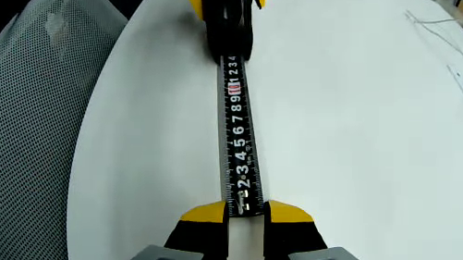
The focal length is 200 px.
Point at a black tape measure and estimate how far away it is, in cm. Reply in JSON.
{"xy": [243, 195], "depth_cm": 11.5}
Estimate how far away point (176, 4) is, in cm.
28.9
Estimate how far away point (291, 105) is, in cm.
16.8
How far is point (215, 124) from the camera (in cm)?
16.0
